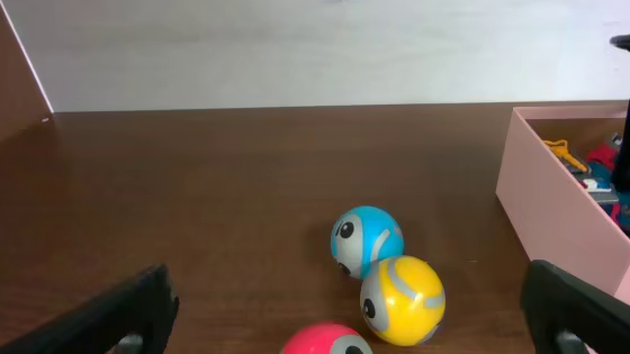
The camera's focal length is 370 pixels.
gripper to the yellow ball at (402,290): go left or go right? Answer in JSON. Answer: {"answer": "right"}
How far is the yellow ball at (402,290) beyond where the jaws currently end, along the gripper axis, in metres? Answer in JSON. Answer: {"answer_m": 0.099}
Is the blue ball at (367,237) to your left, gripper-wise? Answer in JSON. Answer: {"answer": false}
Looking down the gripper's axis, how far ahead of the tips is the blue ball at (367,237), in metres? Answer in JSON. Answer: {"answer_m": 0.149}
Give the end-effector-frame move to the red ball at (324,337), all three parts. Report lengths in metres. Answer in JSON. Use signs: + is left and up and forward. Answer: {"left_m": 0.015, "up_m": -0.111, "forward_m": 0.067}
